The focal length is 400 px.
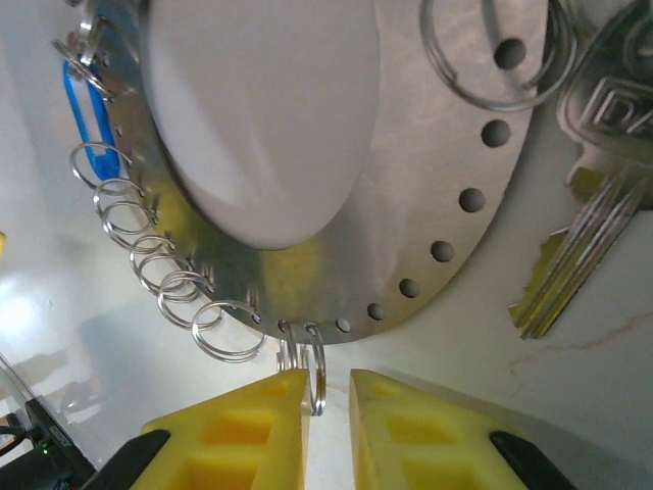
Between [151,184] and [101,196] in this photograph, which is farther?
[101,196]

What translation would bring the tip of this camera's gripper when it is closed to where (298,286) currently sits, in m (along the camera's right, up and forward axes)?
(-0.008, 0.023, 0.014)

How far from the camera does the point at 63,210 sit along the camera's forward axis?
8.51 inches

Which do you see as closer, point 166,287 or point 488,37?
point 488,37

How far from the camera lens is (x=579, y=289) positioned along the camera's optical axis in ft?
0.212

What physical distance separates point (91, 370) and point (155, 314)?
142 mm

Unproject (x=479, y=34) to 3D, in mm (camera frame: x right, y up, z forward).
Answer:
(25, 34, 64)

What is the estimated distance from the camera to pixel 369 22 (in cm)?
7.5

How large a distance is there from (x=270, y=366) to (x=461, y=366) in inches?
2.63

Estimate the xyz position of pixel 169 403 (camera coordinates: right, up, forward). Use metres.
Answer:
(-0.076, -0.078, 0.197)

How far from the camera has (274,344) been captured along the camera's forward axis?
4.90 inches

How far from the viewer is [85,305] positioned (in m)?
0.240

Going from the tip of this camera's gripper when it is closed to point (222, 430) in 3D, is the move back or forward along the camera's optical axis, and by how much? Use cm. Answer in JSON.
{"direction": "back", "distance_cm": 2.2}

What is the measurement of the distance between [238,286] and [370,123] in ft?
0.224

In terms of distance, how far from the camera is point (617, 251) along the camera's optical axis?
0.060 metres

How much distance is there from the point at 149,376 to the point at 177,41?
0.162m

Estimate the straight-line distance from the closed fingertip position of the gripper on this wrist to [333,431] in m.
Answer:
0.032

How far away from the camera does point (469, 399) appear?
0.084 m

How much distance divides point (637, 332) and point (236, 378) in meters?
0.122

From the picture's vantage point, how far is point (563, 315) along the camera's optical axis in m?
0.068

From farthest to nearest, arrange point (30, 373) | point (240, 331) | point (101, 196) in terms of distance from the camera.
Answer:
point (30, 373) → point (101, 196) → point (240, 331)

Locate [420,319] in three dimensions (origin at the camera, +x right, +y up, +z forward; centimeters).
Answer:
(2.1, -1.6, 8.7)

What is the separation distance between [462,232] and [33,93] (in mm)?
219

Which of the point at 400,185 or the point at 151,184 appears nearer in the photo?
the point at 400,185

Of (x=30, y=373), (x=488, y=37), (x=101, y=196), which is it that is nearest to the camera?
(x=488, y=37)

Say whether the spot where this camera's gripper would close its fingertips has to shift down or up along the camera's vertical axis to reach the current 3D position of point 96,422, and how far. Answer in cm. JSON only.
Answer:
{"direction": "down", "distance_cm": 10.5}

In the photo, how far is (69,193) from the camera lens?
20.3cm
